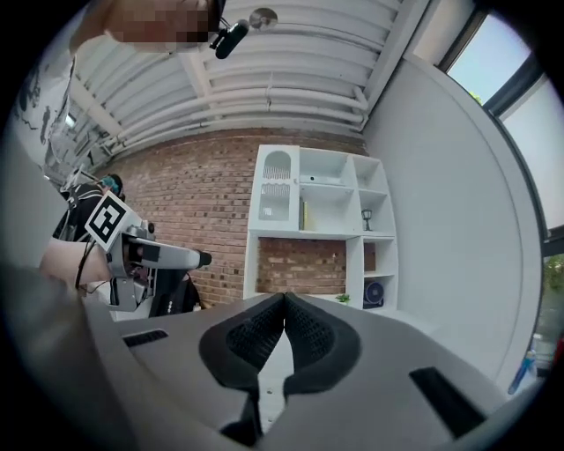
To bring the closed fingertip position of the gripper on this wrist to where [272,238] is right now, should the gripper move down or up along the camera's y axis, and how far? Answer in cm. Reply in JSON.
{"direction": "down", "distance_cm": 6.0}

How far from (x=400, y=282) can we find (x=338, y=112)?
5.724 ft

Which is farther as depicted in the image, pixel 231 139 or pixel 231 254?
pixel 231 139

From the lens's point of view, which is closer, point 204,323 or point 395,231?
point 204,323

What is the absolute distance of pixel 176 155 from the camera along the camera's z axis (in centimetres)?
139.1

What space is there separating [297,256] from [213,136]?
179.5cm

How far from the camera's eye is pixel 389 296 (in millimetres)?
738

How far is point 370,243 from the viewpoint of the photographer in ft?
3.351

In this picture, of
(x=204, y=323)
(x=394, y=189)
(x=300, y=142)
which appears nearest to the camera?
(x=204, y=323)

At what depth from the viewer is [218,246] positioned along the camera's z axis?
113.5 cm

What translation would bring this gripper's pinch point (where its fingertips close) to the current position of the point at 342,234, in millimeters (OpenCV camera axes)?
(395, 9, 704)

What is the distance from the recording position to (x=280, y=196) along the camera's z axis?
0.865 meters

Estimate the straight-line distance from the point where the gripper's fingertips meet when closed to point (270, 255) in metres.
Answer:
1.028

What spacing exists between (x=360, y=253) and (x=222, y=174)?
144.9cm

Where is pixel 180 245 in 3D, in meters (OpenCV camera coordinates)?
(-1.027, 0.203, 1.140)

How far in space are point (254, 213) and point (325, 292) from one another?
0.869m

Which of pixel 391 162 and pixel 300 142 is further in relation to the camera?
pixel 300 142

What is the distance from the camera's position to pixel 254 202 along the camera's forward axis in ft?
2.785

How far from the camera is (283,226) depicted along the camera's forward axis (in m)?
0.806

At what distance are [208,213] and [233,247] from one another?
1.422ft

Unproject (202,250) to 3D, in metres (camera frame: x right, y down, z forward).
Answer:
(-0.751, 0.239, 1.129)

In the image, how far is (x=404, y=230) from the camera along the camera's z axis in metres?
0.752

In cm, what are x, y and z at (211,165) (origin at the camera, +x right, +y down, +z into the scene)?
(-80.6, -68.2, 132.6)

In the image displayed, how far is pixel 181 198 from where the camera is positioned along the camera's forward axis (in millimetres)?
1244

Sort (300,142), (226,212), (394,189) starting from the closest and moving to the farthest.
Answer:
(394,189), (226,212), (300,142)

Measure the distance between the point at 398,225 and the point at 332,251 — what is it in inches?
22.72

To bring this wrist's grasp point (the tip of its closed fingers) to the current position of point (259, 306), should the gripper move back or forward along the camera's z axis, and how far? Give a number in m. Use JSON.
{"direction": "back", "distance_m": 0.024}
